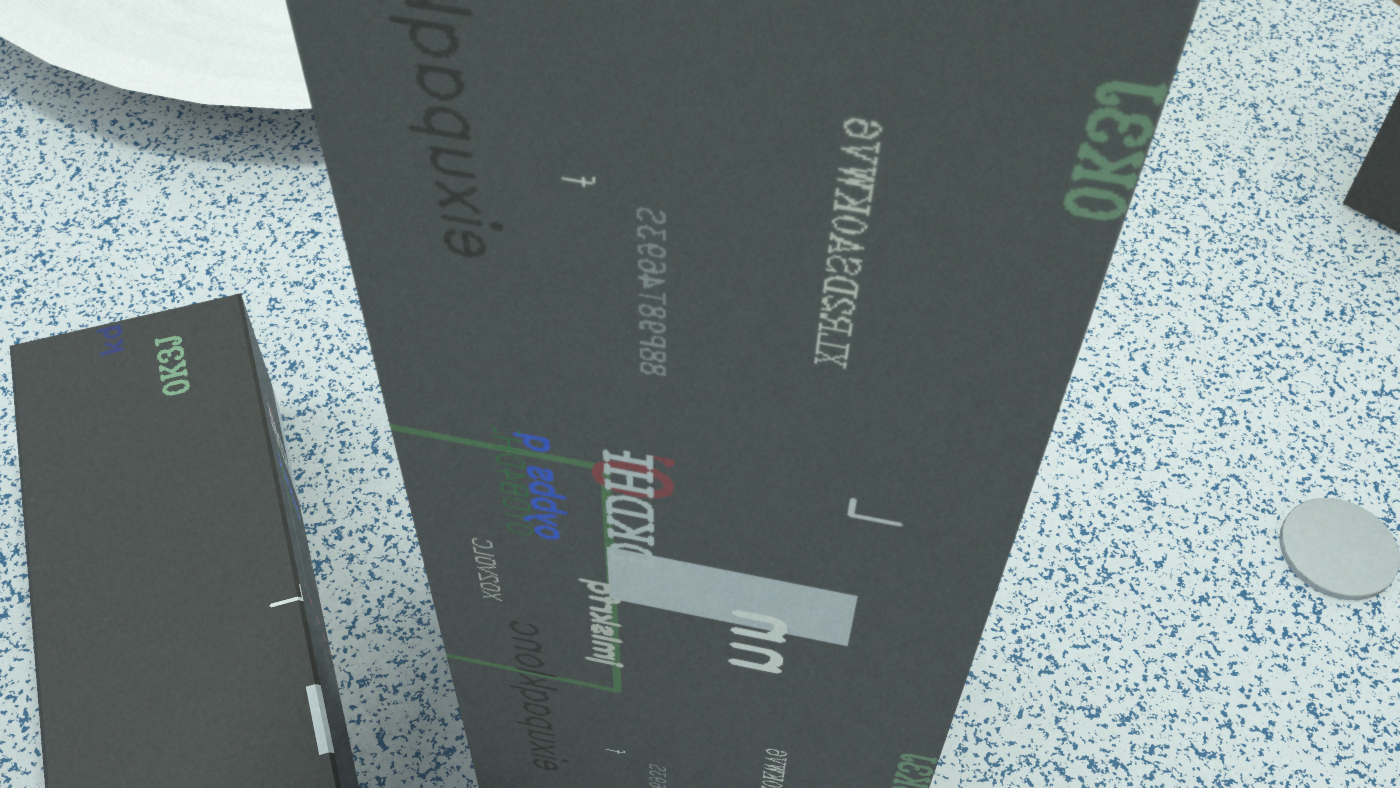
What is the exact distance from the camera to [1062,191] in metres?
0.125

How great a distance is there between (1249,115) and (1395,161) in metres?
0.048

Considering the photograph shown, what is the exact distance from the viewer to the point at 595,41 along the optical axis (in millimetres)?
123

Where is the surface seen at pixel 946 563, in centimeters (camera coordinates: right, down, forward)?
(2.8, 1.9, 17.2)

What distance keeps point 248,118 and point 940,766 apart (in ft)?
0.798

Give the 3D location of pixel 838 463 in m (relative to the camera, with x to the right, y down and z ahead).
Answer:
(0.015, 0.007, 0.161)

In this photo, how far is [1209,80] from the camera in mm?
414

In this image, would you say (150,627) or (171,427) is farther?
(171,427)

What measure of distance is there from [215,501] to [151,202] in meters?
0.130

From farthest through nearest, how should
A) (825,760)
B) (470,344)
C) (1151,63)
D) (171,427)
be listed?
(171,427) → (825,760) → (470,344) → (1151,63)

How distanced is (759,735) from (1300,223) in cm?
23.6

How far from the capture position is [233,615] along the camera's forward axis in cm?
26.5

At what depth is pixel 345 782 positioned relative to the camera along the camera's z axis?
0.847 feet

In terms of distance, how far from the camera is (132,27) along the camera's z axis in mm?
401

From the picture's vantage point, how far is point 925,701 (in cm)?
19.9

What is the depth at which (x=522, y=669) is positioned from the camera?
0.217m

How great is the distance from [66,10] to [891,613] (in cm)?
31.6

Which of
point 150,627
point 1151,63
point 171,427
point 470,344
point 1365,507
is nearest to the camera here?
point 1151,63

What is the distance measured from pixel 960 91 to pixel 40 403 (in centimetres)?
22.9

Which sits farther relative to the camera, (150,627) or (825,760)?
(150,627)

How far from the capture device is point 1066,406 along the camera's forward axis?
13.62 inches

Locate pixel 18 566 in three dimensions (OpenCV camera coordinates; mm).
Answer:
(-142, 36, 316)
